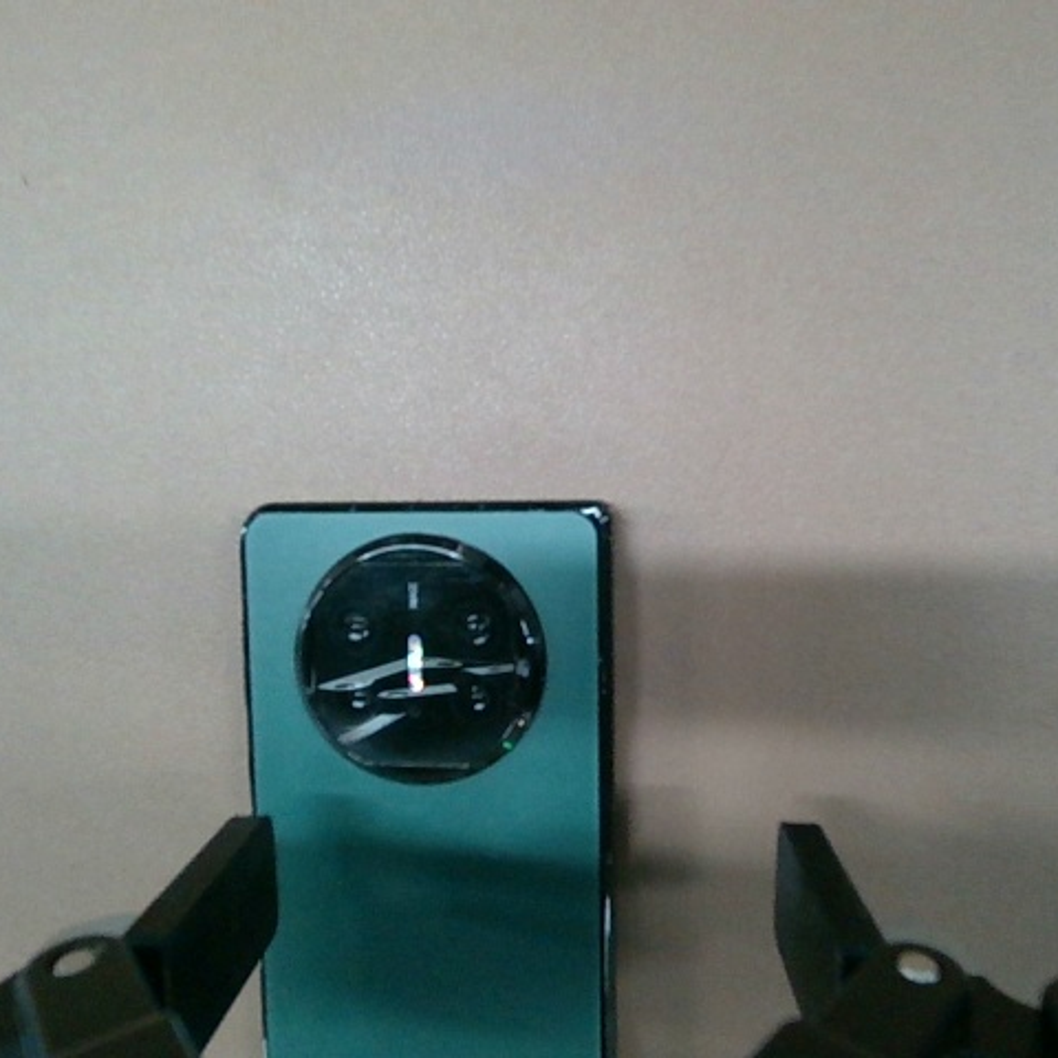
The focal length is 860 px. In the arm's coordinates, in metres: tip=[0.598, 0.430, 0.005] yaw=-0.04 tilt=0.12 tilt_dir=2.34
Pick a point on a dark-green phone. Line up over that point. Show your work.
Dark-green phone: at (430, 772)
Where the gripper would land: (533, 842)
Offset right in the image ~ -0.019 m
Offset up in the image ~ 0.015 m
Image right, in the arm's axes = (cos(yaw), sin(yaw)) = (cos(-0.04), sin(-0.04)) = (0.999, -0.040)
Image up, in the arm's axes = (-sin(yaw), cos(yaw)) = (0.040, 0.999)
Move = offset right * image right + offset up * image up = -0.019 * (0.999, -0.040) + 0.015 * (0.040, 0.999) = (-0.018, 0.016) m
Target = tip + move = (0.598, 0.430) + (-0.018, 0.016) = (0.580, 0.446) m
Distance to move = sqrt((-0.018)**2 + 0.016**2) = 0.024 m
Lined up before moving (within 0.02 m)? 0.024 >= 0.02, so no
